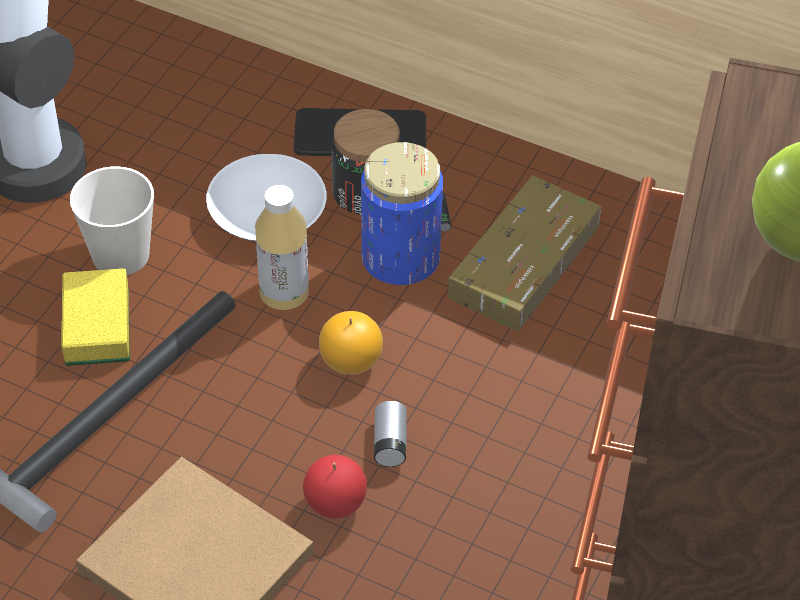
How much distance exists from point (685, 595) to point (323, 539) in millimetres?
520

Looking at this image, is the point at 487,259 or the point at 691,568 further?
the point at 487,259

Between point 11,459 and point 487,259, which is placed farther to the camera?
point 487,259

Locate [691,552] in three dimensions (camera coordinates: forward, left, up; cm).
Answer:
(142.4, -21.8, -18.9)

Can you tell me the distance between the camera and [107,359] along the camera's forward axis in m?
2.034

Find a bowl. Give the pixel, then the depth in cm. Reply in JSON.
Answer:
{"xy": [249, 185], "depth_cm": 220.2}

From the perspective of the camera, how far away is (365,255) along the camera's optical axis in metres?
2.106

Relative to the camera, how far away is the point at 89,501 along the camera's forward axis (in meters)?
1.922

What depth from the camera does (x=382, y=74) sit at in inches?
96.57

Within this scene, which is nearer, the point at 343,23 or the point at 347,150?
the point at 347,150

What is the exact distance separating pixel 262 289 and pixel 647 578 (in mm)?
740

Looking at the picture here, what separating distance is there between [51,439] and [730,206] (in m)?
0.888

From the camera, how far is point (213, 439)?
77.72 inches

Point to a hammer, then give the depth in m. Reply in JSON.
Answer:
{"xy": [102, 413], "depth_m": 1.967}

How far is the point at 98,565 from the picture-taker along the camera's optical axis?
184.7 centimetres

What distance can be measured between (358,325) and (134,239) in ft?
0.896

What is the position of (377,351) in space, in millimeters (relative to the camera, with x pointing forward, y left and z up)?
(2004, 24, -54)

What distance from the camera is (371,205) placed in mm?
2030

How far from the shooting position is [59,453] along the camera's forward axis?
1.936 meters
